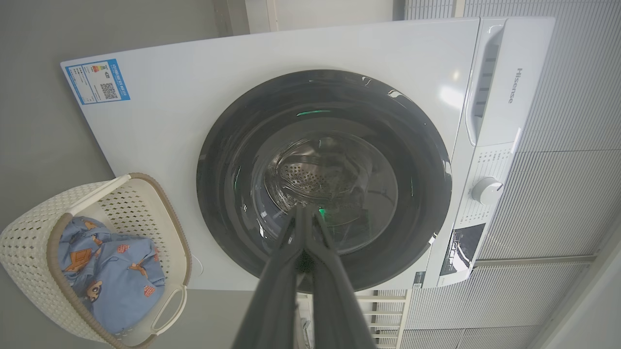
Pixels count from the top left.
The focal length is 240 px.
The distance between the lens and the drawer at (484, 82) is 0.360 meters.
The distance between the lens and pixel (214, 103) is 0.399 meters.
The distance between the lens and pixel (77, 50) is 0.431 meters.
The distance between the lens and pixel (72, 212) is 0.304 meters.
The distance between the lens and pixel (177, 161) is 0.459 meters.
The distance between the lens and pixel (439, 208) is 0.429 meters.
